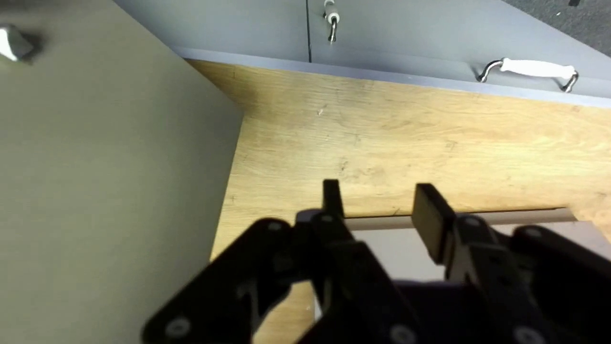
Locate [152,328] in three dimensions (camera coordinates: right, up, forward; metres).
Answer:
(-0.034, -0.034, 0.077)

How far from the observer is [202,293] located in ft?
0.288

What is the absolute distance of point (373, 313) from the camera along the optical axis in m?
0.074

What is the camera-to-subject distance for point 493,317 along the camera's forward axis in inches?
2.98

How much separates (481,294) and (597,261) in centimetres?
4.7

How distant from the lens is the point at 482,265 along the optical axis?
94 millimetres

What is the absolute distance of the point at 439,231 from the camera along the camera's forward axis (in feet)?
0.447

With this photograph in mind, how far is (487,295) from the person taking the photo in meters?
0.083

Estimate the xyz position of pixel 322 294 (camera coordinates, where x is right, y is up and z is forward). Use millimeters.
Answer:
(5, -38, 111)

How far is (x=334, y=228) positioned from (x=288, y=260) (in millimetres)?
19

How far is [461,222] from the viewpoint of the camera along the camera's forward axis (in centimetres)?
12.6

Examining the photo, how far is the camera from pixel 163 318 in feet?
0.262

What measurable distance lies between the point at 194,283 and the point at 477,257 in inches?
3.06
